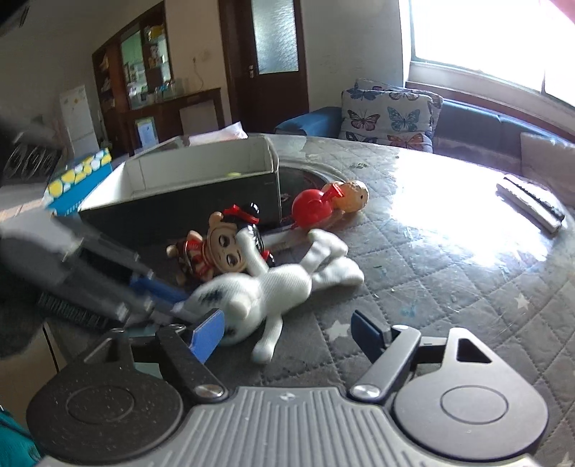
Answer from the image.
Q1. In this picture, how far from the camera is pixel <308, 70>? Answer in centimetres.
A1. Approx. 173 cm.

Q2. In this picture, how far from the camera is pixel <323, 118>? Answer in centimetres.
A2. Approx. 143 cm.

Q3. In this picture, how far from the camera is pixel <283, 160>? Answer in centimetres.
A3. Approx. 52 cm.

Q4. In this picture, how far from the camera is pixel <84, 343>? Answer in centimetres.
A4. Approx. 20 cm.

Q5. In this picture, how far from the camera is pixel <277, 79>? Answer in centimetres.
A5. Approx. 201 cm.

